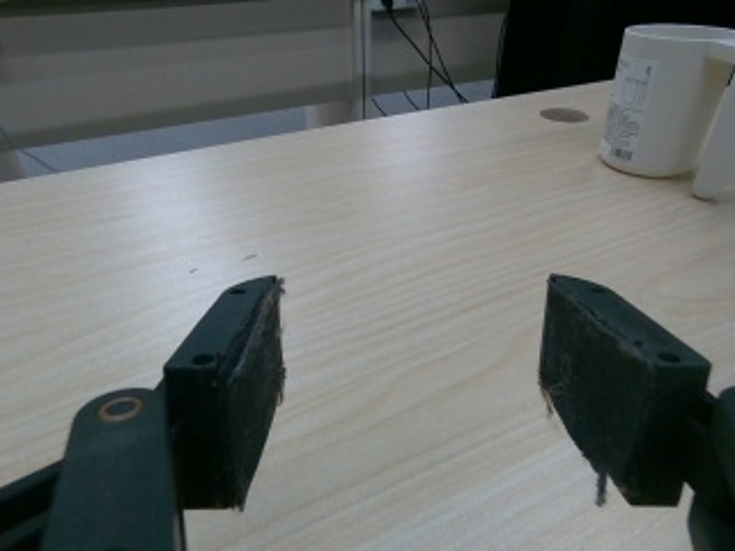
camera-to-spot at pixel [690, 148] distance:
35.4 centimeters
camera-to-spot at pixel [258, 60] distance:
141.9 centimeters
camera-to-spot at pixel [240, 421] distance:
7.6 centimeters
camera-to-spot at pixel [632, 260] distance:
28.4 centimeters
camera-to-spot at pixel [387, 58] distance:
158.2 centimeters
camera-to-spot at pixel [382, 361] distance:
22.3 centimeters
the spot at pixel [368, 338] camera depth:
23.5 centimeters
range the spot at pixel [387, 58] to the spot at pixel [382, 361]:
154.3 centimeters
